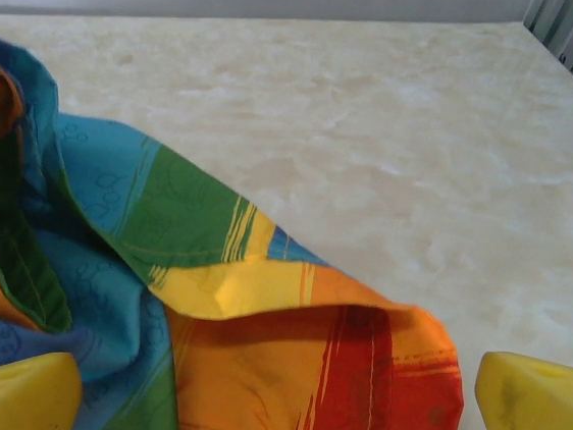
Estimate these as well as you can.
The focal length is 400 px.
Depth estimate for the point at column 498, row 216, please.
22 cm.
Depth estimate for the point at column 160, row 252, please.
16 cm.
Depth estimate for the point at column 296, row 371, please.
15 cm.
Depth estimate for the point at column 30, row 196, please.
17 cm.
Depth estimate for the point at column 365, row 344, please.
15 cm.
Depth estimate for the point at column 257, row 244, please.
16 cm.
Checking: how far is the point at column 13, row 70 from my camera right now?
15 cm.
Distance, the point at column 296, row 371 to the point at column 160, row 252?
7 cm.
